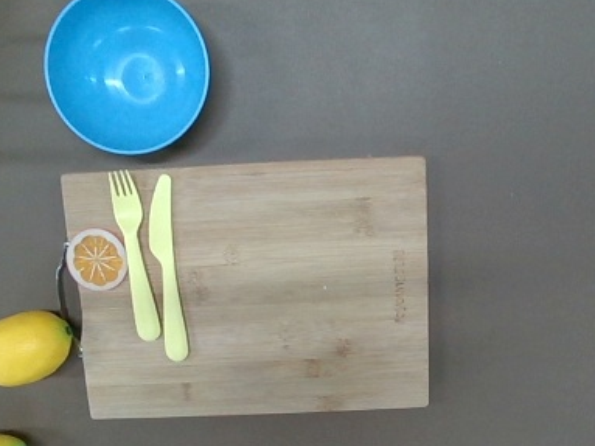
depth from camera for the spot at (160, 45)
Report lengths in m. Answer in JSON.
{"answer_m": 0.532}
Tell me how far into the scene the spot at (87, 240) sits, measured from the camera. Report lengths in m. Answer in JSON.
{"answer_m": 0.553}
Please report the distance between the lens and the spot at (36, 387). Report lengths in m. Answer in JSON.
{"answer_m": 0.588}
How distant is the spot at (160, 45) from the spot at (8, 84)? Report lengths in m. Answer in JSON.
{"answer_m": 0.147}
